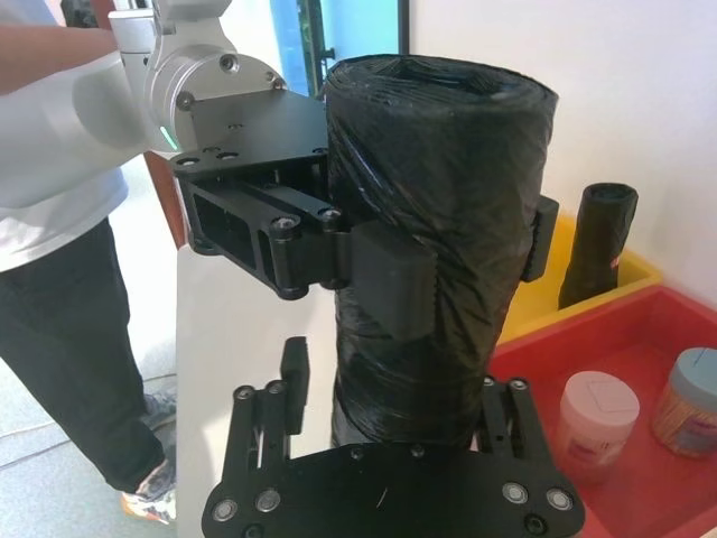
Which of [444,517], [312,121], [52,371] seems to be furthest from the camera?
[52,371]

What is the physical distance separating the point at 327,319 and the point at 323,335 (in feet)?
0.08

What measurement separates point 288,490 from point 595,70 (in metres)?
0.52

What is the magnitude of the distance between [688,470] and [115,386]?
3.187ft

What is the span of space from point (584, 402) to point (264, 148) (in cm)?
29.5

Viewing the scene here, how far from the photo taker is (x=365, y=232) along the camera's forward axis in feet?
0.30

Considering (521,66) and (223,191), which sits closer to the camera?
(223,191)

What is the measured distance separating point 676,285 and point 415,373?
447 mm

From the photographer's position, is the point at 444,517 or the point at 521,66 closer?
the point at 444,517

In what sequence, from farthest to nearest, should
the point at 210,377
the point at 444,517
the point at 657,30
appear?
the point at 210,377 → the point at 657,30 → the point at 444,517

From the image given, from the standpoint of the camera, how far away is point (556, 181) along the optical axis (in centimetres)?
56.6

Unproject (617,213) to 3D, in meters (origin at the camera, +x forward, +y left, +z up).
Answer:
(0.393, -0.232, 0.050)

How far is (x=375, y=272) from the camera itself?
0.09m

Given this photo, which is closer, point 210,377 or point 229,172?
point 229,172

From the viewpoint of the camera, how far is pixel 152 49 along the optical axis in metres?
0.22

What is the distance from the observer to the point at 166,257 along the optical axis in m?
2.00

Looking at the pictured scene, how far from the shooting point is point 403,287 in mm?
85

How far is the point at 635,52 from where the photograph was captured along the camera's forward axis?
0.42 m

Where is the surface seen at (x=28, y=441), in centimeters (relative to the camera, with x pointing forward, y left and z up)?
(128.3, 97.8, -50.8)

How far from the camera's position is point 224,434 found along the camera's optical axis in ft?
1.39

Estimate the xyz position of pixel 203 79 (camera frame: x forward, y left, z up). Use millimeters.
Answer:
(186, 67, 81)

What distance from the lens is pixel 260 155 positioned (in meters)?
0.13

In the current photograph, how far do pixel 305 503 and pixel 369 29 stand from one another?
1275 millimetres
